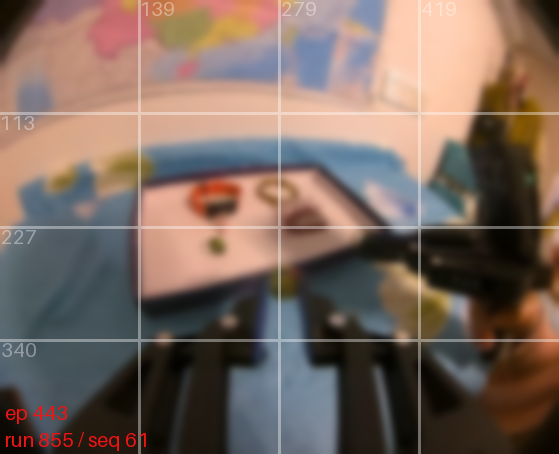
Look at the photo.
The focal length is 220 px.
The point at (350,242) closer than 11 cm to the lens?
no

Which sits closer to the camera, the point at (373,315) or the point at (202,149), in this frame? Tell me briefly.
The point at (373,315) is the nearer one.

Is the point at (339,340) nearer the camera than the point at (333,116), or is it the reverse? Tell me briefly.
The point at (339,340).

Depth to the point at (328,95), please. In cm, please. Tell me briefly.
Somewhere near 39.3 cm.

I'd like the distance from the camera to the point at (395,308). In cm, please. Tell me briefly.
20.0 cm or so.

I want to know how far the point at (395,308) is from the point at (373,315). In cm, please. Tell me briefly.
Straight line: 3.2 cm.

